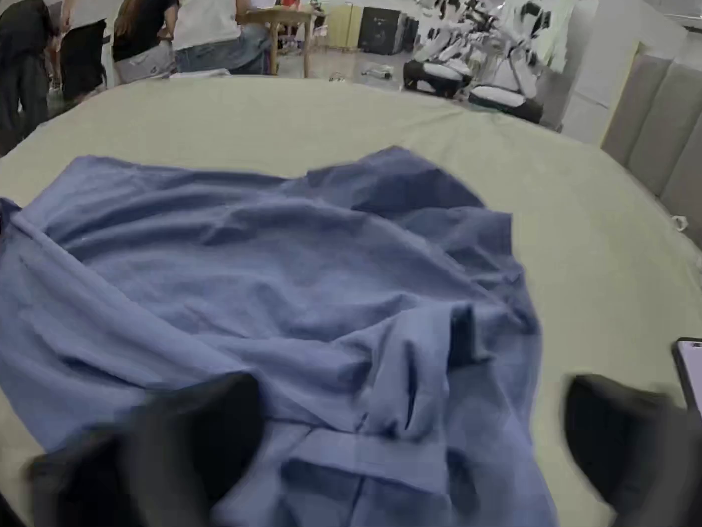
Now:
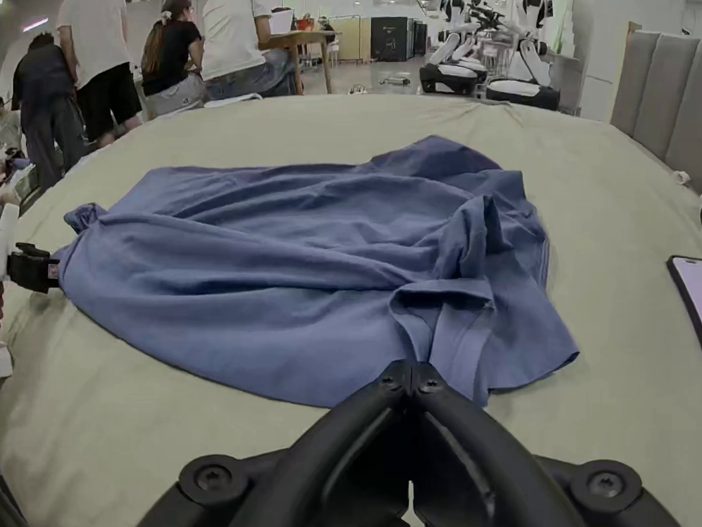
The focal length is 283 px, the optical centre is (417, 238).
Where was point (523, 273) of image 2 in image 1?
[500, 401]
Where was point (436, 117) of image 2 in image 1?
[407, 119]
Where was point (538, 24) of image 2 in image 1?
[533, 34]
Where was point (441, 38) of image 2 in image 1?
[431, 35]
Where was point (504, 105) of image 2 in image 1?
[490, 113]
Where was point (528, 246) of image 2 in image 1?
[510, 341]
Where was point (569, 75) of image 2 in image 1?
[555, 90]
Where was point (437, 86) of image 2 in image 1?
[419, 84]
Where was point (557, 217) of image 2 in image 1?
[550, 283]
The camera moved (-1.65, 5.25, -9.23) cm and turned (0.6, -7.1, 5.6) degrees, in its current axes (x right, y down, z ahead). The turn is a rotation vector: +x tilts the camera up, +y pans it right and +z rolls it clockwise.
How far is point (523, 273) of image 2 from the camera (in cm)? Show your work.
Same point in image 1: (500, 401)
Lens distortion: too large to triangulate
Estimated depth ~ 21.1 cm
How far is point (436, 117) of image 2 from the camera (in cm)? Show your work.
Same point in image 1: (407, 119)
Lens distortion: too large to triangulate
Estimated depth ~ 60.9 cm
